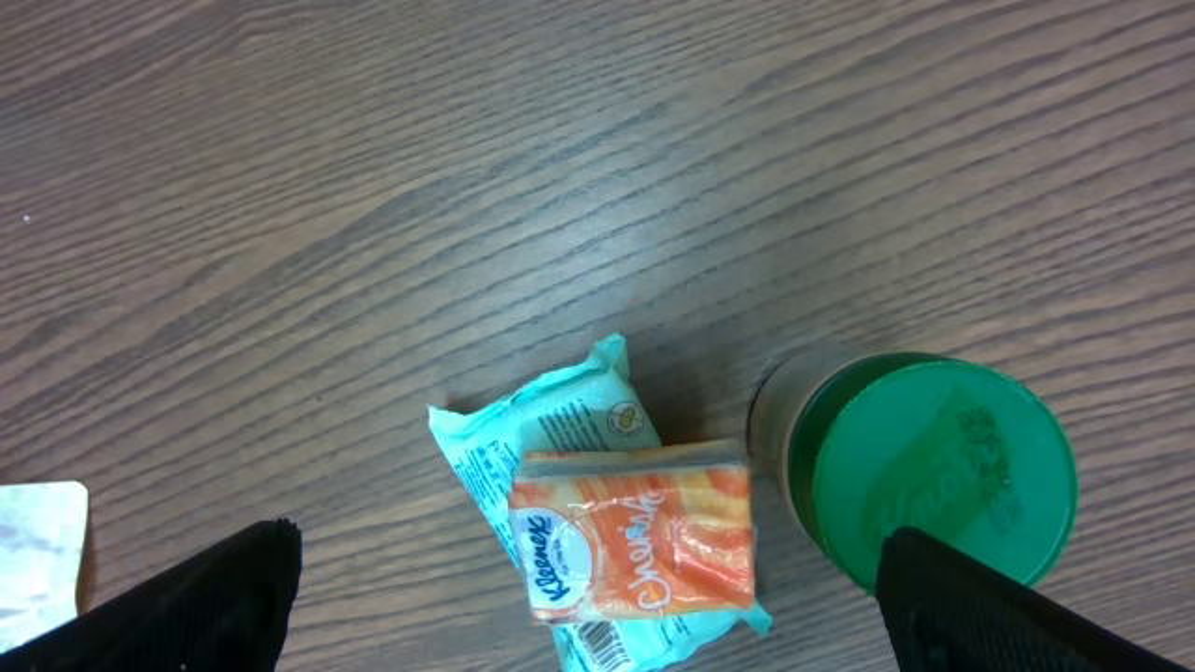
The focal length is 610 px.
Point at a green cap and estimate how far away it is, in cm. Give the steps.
Pixel: (943, 454)
Edge pixels: (813, 480), (1074, 467)
Span in pixels = sqrt((1074 - 813)^2 + (480 - 467)^2) = 261 px
True span ≈ 6.5 cm
Depth = focal length * true span / span in pixels = 610 * 6.5 / 261 = 15.2 cm
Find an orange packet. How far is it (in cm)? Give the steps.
Pixel: (628, 519)
Edge pixels: (516, 541), (751, 524)
Span in pixels = sqrt((751 - 516)^2 + (541 - 524)^2) = 236 px
True span ≈ 7.3 cm
Depth = focal length * true span / span in pixels = 610 * 7.3 / 236 = 18.9 cm
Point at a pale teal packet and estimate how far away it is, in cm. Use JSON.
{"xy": [574, 411], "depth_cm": 20.8}
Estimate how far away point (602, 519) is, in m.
0.188
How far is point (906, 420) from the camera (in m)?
0.153
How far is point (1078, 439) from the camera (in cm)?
22.8
